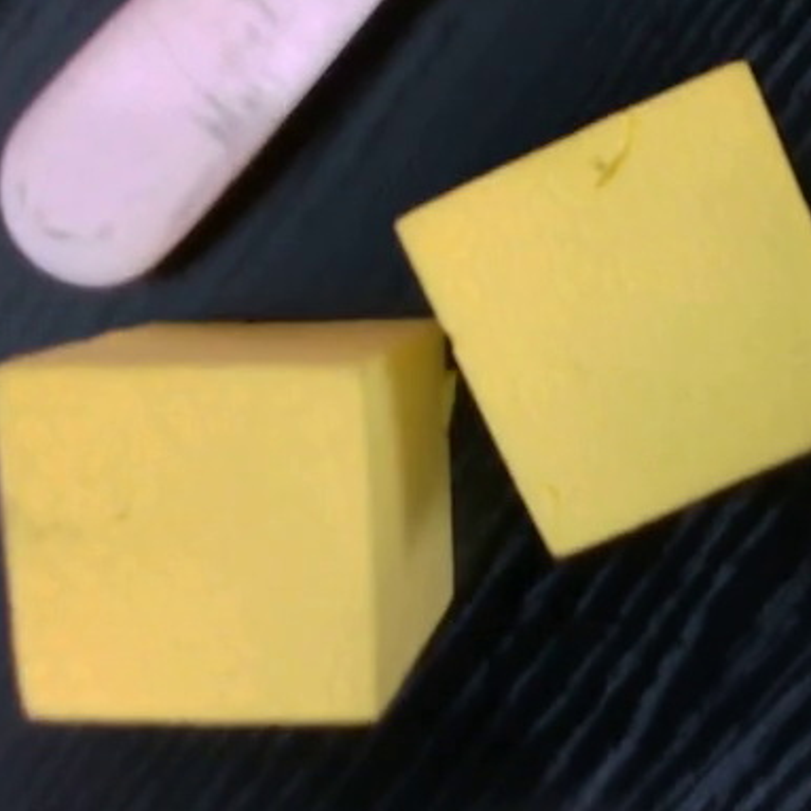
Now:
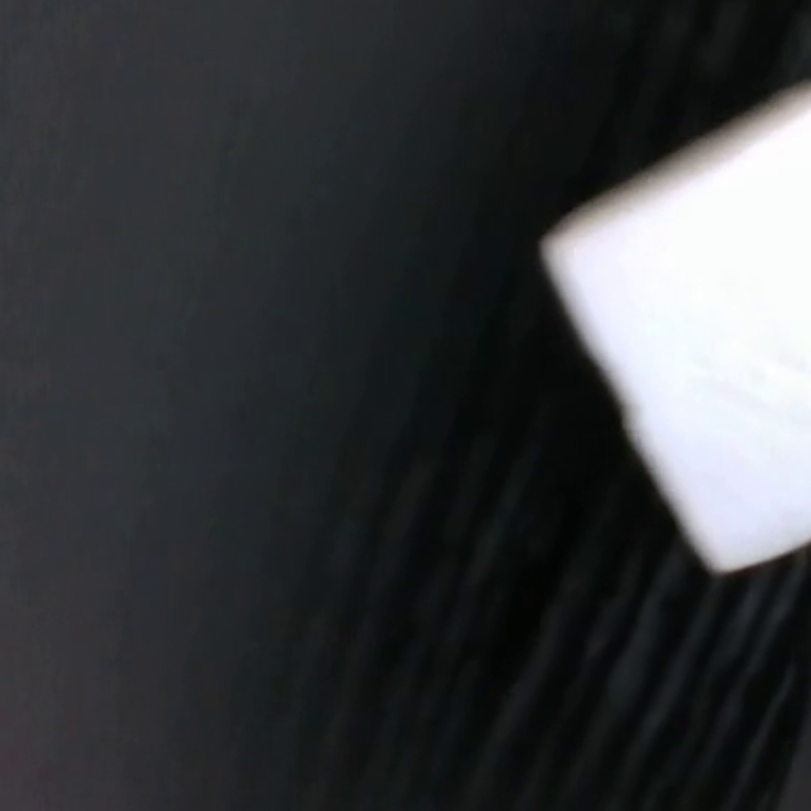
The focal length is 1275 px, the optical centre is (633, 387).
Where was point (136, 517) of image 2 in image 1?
out of view
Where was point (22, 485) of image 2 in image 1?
out of view
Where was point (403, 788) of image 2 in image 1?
out of view
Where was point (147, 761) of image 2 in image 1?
out of view
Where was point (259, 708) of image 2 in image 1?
out of view
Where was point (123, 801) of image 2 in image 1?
out of view
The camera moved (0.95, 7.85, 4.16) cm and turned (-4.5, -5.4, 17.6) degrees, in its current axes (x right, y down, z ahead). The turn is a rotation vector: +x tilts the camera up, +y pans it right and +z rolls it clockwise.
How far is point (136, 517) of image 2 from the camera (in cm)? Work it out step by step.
Same point in image 1: out of view, so can't triangulate
Depth ~ 14.5 cm
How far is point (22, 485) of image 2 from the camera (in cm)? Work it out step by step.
Same point in image 1: out of view, so can't triangulate
Depth ~ 14.5 cm
